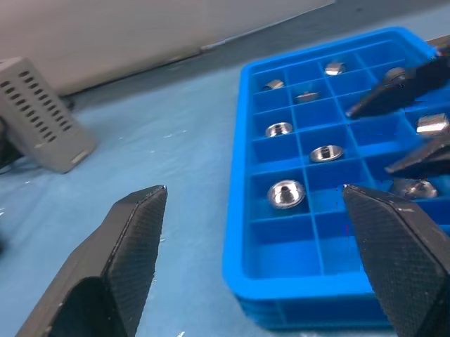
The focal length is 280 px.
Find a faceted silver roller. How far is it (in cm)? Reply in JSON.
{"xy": [286, 193], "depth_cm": 24.8}
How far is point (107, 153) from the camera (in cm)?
48.9
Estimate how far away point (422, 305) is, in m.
0.063
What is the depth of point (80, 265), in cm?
6.2
